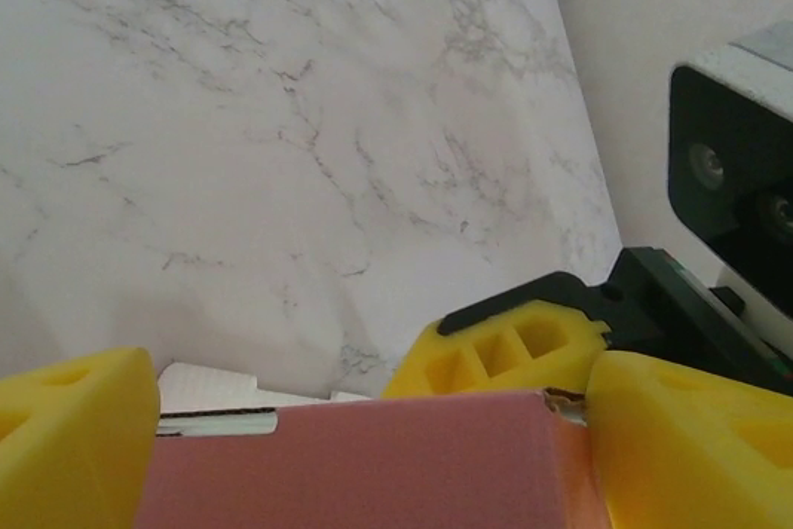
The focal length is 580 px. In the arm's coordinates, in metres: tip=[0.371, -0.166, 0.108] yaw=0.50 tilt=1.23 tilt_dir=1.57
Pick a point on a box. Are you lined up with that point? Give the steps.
Box: at (455, 476)
Spot straight below the gripper: (372, 380)
Offset right in the image ≈ -0.005 m, after correcting for the viewing angle (in raw pixels, the point is right of the landing spot)
Offset up in the image ≈ -0.015 m
Image right, in the arm's axes = (cos(yaw), sin(yaw)) = (cos(0.50), sin(0.50)) = (0.878, 0.479)
Image up, in the arm's axes = (-sin(yaw), cos(yaw)) = (-0.479, 0.878)
Move = offset right * image right + offset up * image up = -0.005 * (0.878, 0.479) + (-0.015) * (-0.479, 0.878) = (0.003, -0.016) m
Target = tip + move = (0.371, -0.166) + (0.003, -0.016) = (0.374, -0.182) m
Distance to move = sqrt(0.003^2 + (-0.016)^2) = 0.016 m
Lined up (within 0.02 m)? 0.016 < 0.02, so yes
